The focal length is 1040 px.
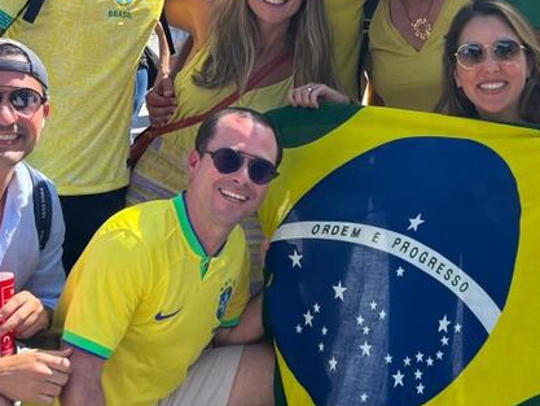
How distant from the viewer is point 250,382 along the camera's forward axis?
3.15 m

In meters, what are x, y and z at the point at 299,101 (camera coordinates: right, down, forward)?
(0.10, -0.32, 3.28)

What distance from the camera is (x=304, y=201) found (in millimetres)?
3238

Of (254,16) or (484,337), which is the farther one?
(254,16)

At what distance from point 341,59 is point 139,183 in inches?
33.4

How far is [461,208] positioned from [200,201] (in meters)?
0.75

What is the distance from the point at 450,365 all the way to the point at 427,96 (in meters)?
1.06

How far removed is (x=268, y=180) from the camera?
9.46 ft

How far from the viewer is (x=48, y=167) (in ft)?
11.4

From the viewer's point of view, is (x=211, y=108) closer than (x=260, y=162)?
No

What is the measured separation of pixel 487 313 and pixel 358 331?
0.39 meters

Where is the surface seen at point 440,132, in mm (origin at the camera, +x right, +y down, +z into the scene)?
(509, -208, 3066)

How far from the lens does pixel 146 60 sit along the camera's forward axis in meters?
8.71

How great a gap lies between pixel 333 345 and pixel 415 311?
0.87ft

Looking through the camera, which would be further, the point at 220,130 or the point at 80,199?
the point at 80,199

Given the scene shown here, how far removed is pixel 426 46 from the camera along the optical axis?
11.7ft

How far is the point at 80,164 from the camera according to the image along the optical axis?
3.47 m

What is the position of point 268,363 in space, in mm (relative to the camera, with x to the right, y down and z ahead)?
(-2, 490, 3167)

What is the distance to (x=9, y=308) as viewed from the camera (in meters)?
2.78

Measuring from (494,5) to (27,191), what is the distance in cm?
148

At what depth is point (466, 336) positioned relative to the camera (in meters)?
2.87
